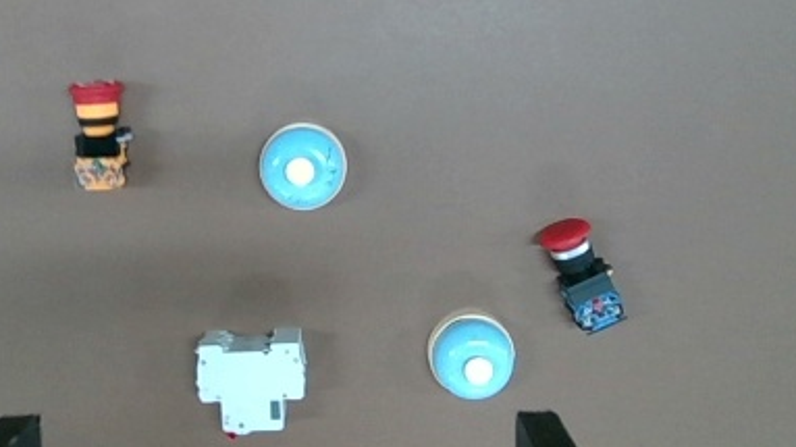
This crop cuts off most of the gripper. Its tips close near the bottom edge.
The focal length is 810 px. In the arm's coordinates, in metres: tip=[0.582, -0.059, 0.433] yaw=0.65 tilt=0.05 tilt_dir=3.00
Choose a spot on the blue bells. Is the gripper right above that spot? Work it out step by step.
Blue bells: at (304, 169)
Where the gripper would land: (331, 173)
Gap right in the picture ≈ -0.018 m
Gap up in the picture ≈ 0.004 m
Picture right, in the arm's axes = (cos(yaw), sin(yaw)) = (cos(0.65), sin(0.65)) = (0.796, 0.605)
Picture up, in the arm's axes = (-sin(yaw), cos(yaw)) = (-0.605, 0.796)
Move = gap right × picture right + gap up × picture up = -0.018 × (0.796, 0.605) + 0.004 × (-0.605, 0.796) = (-0.017, -0.008) m
Target = tip + move = (0.582, -0.059) + (-0.017, -0.008) = (0.565, -0.067) m
Length of the move = √((-0.017)² + (-0.008)²) = 0.019 m
Lined up (within 0.02 m)? 0.019 < 0.02, so yes
